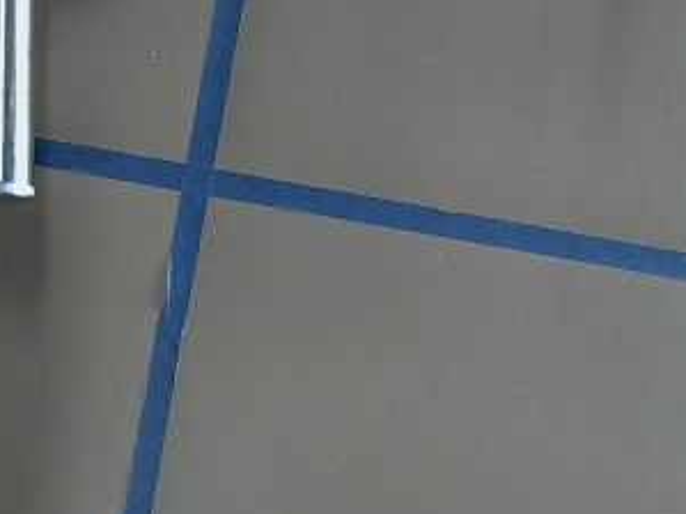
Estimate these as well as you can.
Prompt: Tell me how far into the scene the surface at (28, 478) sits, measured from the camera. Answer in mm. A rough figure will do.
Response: 369 mm.

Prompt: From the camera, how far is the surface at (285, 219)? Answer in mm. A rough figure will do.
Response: 375 mm.

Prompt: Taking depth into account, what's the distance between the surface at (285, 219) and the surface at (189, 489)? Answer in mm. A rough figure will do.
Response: 102 mm.

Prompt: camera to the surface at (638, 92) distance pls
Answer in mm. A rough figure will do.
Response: 387 mm.

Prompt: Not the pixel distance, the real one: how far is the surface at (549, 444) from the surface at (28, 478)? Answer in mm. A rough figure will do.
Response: 186 mm.

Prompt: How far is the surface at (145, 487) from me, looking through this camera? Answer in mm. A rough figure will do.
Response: 373 mm.

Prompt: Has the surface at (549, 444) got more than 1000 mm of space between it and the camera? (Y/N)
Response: N.

